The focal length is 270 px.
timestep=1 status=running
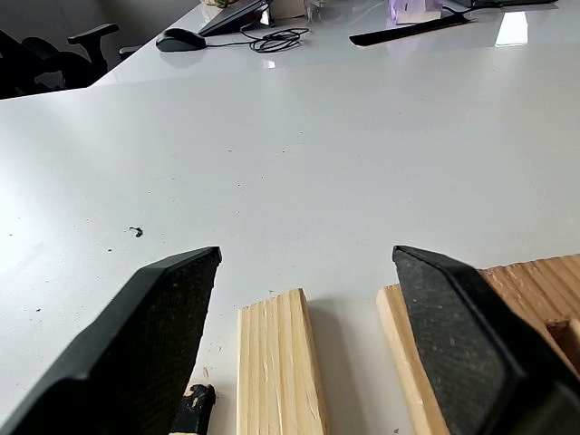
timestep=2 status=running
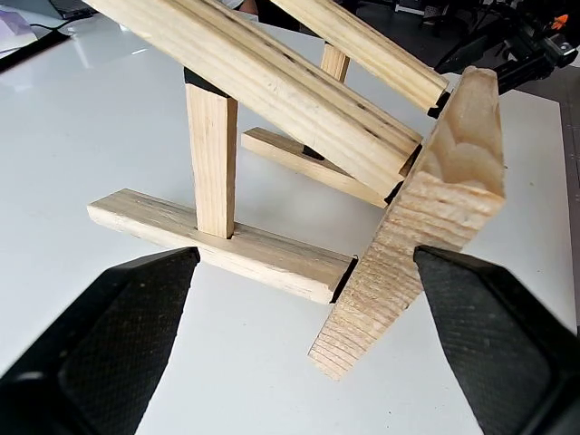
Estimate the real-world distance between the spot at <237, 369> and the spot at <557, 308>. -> 28.3 centimetres
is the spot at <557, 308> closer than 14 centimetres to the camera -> no
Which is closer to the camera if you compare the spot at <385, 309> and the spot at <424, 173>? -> the spot at <424, 173>
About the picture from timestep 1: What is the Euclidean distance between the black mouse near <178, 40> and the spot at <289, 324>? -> 79.7 centimetres
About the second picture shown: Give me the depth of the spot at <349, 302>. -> 13.5 centimetres
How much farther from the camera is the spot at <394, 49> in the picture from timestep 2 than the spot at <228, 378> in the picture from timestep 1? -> 8.5 centimetres
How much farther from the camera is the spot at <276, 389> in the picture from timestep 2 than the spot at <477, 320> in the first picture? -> 13.2 centimetres
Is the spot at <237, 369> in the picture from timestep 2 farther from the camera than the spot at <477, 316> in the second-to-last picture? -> yes
